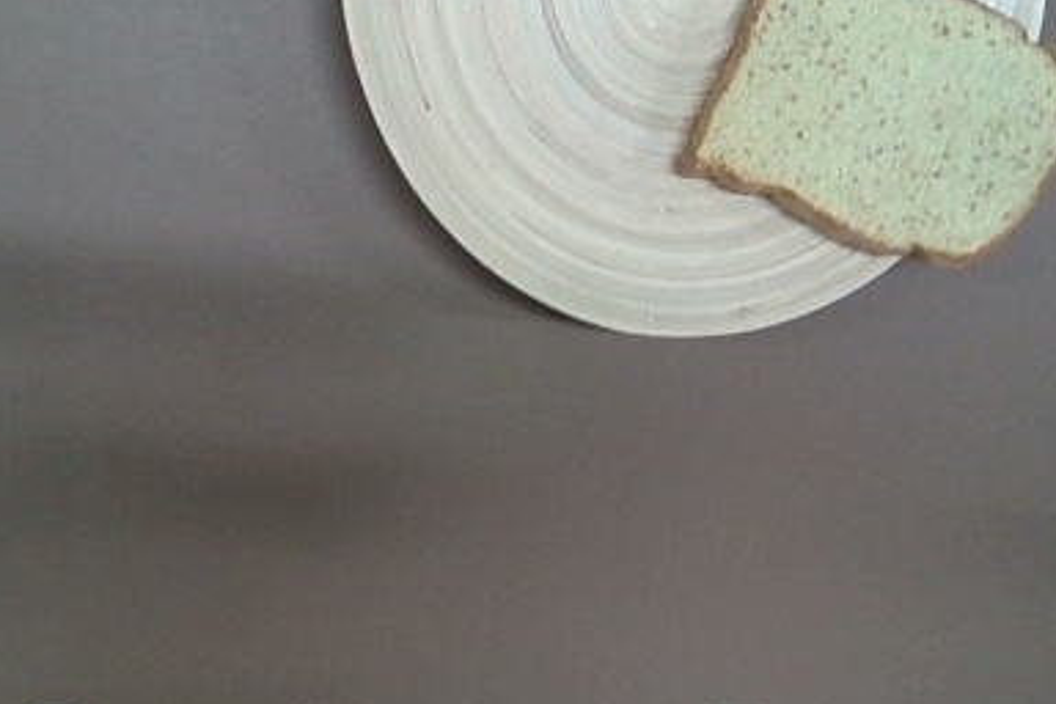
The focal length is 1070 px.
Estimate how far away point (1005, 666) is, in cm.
56.9
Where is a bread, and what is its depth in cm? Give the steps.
Pixel: (881, 103)
Edges: (739, 37), (1048, 175)
Size in the image = √((1048 − 739)² + (175 − 37)²) = 338 px
Actual size ≈ 14.2 cm
Depth = focal length × actual size ÷ size in the image = 1070 × 14.2 ÷ 338 = 45.0 cm
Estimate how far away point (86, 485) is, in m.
0.446
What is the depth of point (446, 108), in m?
0.427
